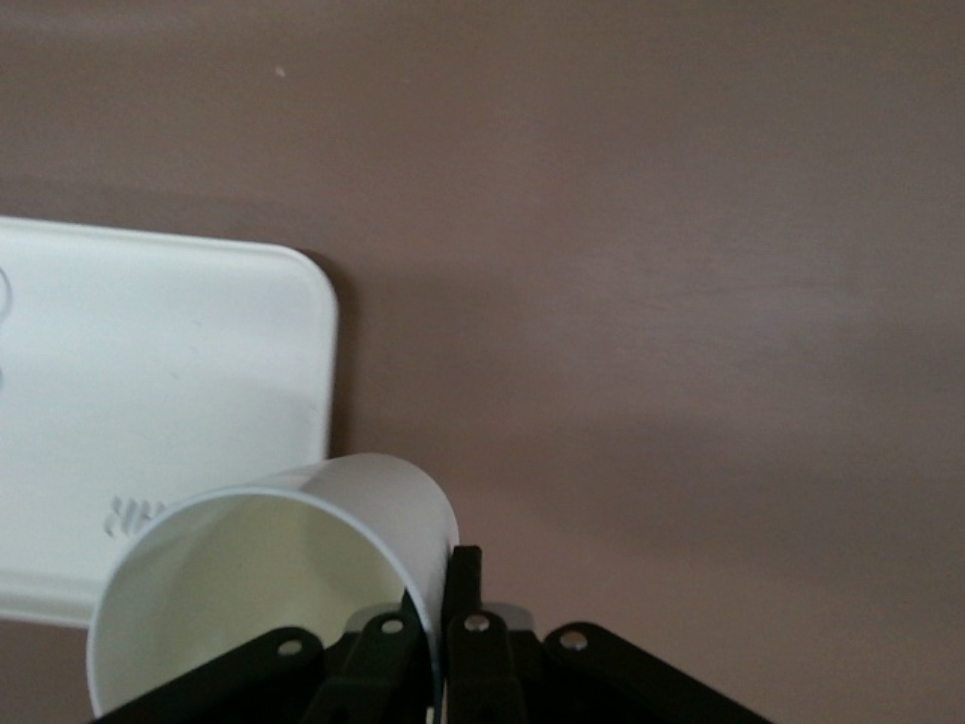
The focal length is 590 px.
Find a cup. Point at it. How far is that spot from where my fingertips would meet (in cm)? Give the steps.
Where the fingertips would meet: pixel (447, 576), depth ≈ 16.4 cm
Cup: pixel (306, 546), depth ≈ 20.0 cm
Ahead = object depth − fingertip depth = 20.0 − 16.4 = 3.6 cm
Right of the fingertips ≈ -5.1 cm
Down from the fingertips ≈ 0.3 cm
Total distance = √(ahead² + right² + down²) = √(3.6² + (-5.1)² + 0.3²) = 6.2 cm
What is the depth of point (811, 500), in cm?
31.0
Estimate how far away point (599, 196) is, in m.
0.30
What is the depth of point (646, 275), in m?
0.30
